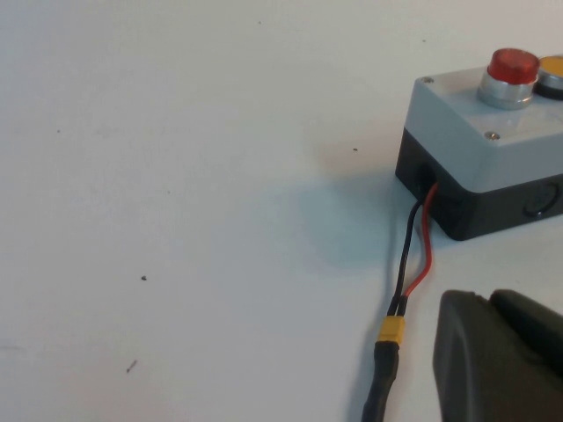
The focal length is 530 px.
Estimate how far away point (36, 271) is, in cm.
29.0
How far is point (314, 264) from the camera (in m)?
0.292
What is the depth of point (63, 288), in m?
0.280
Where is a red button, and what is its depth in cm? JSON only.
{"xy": [511, 69], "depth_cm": 26.7}
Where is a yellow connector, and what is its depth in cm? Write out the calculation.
Location: (391, 332)
Edge pixels: (381, 327), (403, 331)
Span in pixels = √((403 − 381)² + (331 − 327)²) = 22 px
Actual span ≈ 1.0 cm
Distance from the camera = focal length × actual span / span in pixels = 530 × 1.0 / 22 = 24.1 cm
